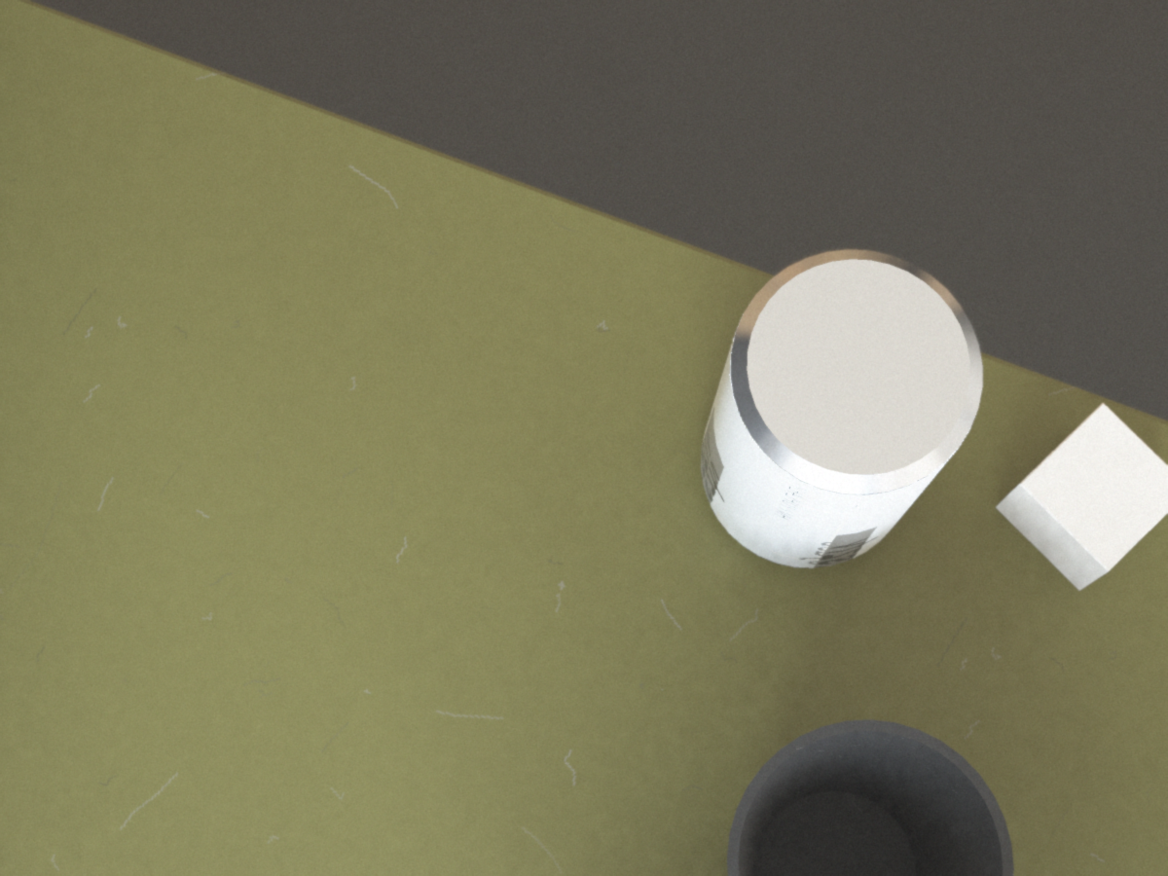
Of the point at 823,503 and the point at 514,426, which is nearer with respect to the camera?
the point at 823,503

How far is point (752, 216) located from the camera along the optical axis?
145.5cm

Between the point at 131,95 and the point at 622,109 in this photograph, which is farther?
the point at 622,109

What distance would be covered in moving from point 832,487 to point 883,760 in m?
0.098

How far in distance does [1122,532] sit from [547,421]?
0.179 meters

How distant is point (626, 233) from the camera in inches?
27.51

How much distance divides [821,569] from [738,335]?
131 millimetres

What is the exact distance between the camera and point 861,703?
66.6cm

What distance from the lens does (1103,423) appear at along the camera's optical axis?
2.131 ft

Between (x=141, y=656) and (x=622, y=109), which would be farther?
(x=622, y=109)

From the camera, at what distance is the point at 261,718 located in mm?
662

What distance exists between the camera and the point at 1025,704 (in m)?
0.667

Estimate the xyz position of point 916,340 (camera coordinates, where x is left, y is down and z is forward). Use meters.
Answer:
(-0.086, -0.025, 0.565)

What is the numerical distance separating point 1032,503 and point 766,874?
13.6 cm

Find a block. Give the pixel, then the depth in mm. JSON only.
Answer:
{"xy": [1090, 497], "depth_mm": 644}

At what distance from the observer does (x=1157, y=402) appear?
1.430 meters

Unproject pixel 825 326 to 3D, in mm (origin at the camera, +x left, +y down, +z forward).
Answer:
(-63, -29, 566)

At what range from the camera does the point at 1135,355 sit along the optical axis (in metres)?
1.437
